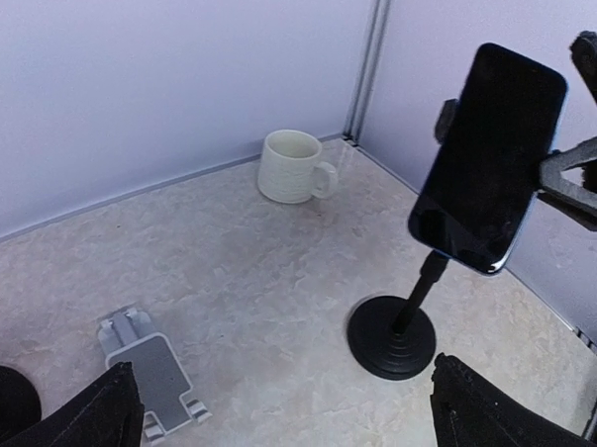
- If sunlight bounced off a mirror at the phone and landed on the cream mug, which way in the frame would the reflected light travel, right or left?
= left
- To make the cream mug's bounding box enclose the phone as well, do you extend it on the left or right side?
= right
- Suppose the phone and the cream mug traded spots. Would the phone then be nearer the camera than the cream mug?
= no
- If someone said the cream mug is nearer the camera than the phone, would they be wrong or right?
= wrong
